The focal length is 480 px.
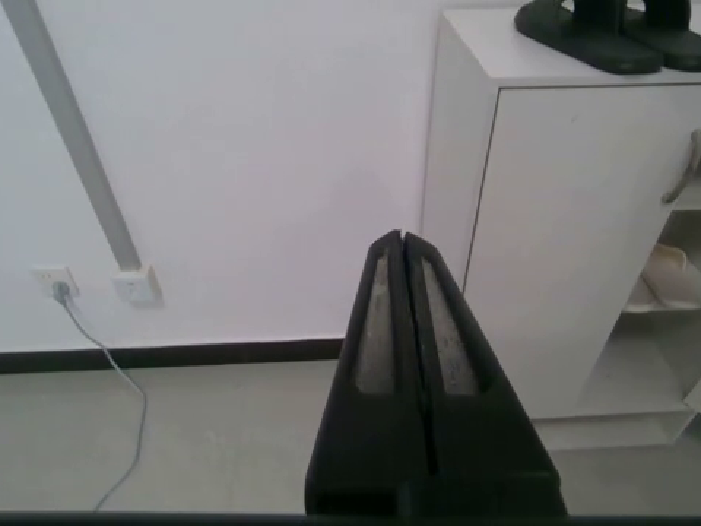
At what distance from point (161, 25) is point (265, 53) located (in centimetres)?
13.9

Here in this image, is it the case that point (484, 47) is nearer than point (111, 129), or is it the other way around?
point (484, 47)

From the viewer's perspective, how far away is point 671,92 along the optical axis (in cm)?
46.1

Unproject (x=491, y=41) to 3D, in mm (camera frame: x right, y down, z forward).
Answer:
(155, -244, 530)

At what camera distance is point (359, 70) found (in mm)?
706

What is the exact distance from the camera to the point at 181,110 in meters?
0.728

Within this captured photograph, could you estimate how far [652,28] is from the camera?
0.514m

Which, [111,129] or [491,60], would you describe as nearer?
[491,60]

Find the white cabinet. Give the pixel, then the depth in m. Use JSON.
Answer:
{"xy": [557, 250], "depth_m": 0.581}

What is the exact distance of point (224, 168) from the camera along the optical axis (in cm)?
79.0

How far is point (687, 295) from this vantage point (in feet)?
2.499

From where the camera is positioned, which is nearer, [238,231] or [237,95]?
[237,95]

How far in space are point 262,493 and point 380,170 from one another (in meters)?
0.617

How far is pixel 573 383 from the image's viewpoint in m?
0.771

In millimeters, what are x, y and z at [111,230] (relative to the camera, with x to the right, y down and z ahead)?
(-409, -56, 834)

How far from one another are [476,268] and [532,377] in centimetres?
27.6

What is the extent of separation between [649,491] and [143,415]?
99.8 centimetres

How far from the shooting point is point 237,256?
0.904m
